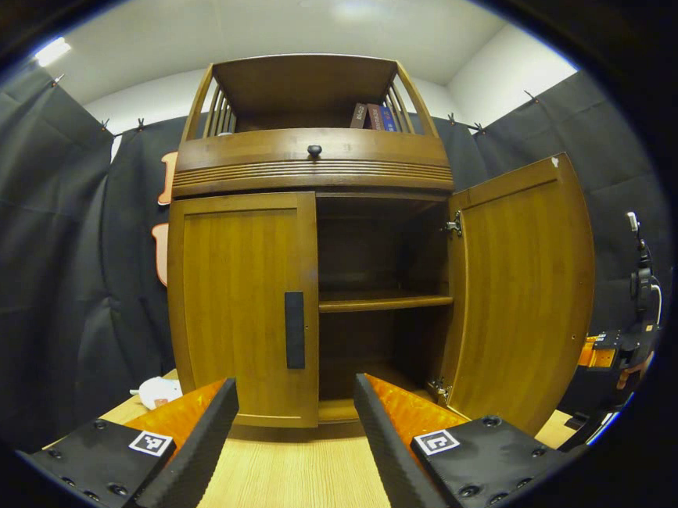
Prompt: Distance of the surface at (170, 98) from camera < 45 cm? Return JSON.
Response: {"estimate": false}

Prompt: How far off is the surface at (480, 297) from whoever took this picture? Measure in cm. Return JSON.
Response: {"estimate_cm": 40.3}

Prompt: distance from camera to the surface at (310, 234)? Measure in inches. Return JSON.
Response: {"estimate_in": 18.2}

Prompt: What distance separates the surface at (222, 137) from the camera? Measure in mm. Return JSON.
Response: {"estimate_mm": 460}

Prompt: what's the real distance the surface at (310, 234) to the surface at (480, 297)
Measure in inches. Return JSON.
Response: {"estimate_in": 13.6}

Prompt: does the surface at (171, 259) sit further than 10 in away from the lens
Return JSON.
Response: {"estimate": true}

